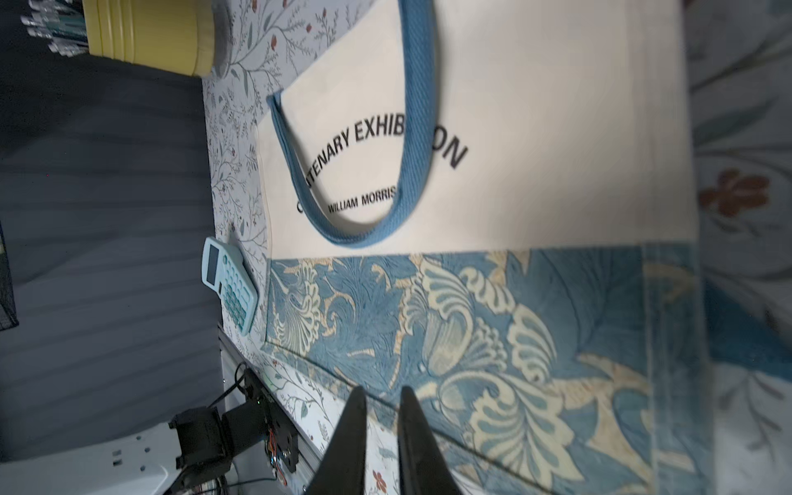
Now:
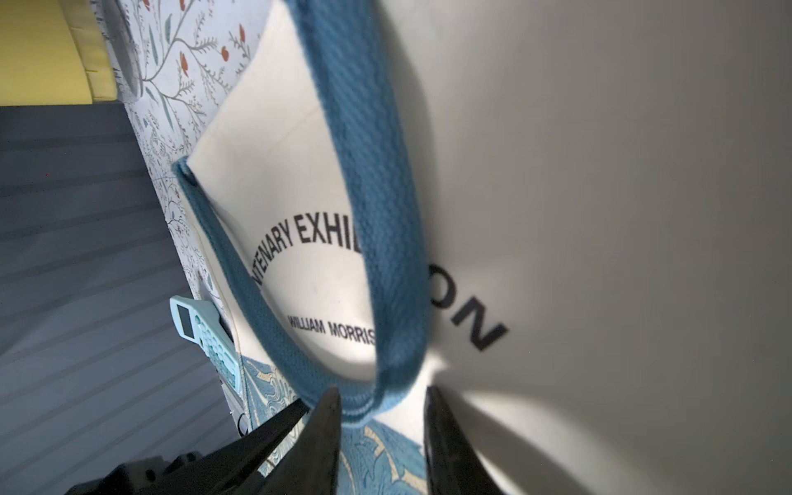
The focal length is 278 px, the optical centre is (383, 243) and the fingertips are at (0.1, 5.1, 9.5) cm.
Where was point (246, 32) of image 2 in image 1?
[327, 11]
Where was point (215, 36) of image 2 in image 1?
[304, 18]
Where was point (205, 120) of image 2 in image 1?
[280, 78]
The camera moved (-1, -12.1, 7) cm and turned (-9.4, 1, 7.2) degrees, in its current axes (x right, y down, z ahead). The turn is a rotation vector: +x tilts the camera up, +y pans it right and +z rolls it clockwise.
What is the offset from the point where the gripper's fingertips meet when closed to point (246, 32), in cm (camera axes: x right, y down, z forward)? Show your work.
Match in image 1: (327, 11)
Lens distortion: small, but non-square pixels can throw off triangulation
Estimated depth ≈ 14.0 cm
Right of the camera ≈ -6.9 cm
Down from the camera ≈ -9.9 cm
From the fingertips = (right, down, depth) - fingertips = (-6.9, -9.9, 14.0) - (0.1, 5.1, 9.5) = (-7.0, -15.0, 4.5) cm
Would closing now pinch that exact spot? no
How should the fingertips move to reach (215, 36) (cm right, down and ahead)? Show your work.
Match in image 1: (304, 18)
Lens distortion: small, but non-square pixels can throw off triangulation
Estimated depth ≈ 16.5 cm
Right of the camera ≈ -10.0 cm
Down from the camera ≈ -11.5 cm
From the fingertips = (right, down, depth) - fingertips = (-10.0, -11.5, 16.5) - (0.1, 5.1, 9.5) = (-10.1, -16.6, 7.0) cm
Would closing now pinch that exact spot? no
